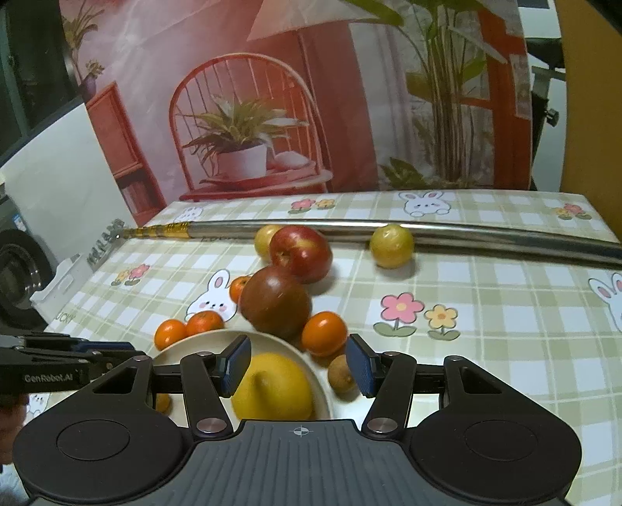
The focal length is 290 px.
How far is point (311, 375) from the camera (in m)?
0.21
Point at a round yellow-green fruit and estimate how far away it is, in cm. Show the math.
Position in the image: (392, 245)
Opposite edges: (385, 225), (399, 266)
Apparent span = sqrt((399 - 385)^2 + (266 - 225)^2) = 43 px
True span ≈ 4.7 cm
Distance = focal length * true span / apparent span = 290 * 4.7 / 43 = 31.7 cm
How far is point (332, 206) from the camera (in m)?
0.47
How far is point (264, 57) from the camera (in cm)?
52.8
